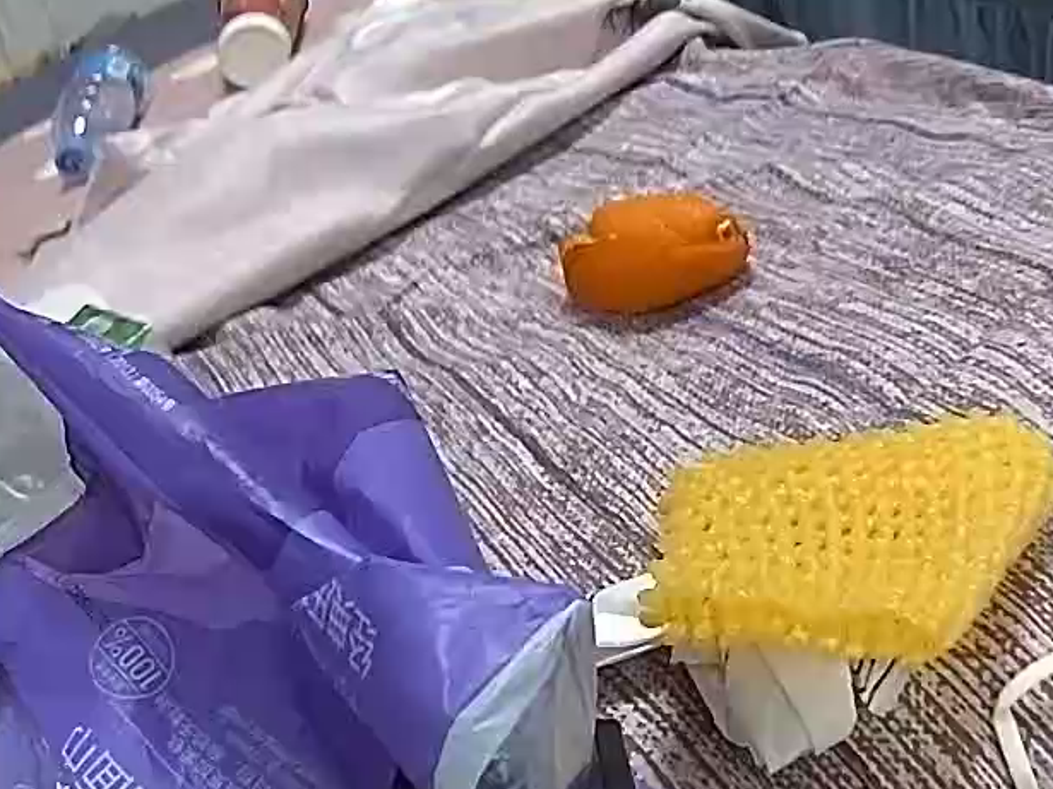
**length the small orange fruit at <648, 254> please
Use meters. Tell me briefly.**
I'd guess 0.07 m.

**I'd like the distance from the camera to the purple plastic bag at <238, 608>. Use meters. Tell me briefly.**
0.14 m, roughly.

**Tell me how far into the scene the small orange fruit at <648, 254> sits, measured from the camera. Use meters. Tell me briefly.**
It's about 0.37 m away.

